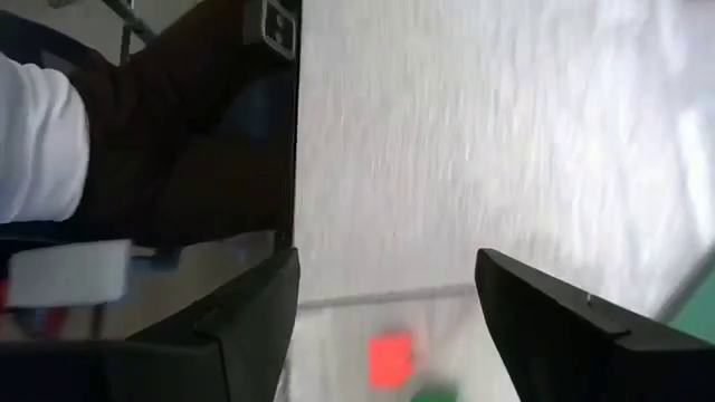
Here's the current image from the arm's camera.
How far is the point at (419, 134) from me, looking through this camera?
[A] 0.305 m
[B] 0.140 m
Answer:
A
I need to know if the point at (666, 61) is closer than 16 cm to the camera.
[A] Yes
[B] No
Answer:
B
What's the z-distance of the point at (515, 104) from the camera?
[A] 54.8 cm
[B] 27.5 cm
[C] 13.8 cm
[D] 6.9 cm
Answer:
B
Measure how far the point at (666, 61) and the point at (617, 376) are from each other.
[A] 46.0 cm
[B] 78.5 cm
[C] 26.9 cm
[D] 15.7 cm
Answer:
C
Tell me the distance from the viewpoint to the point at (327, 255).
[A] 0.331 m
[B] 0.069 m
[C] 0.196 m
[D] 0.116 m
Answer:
A
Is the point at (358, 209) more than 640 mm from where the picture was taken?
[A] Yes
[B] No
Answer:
B
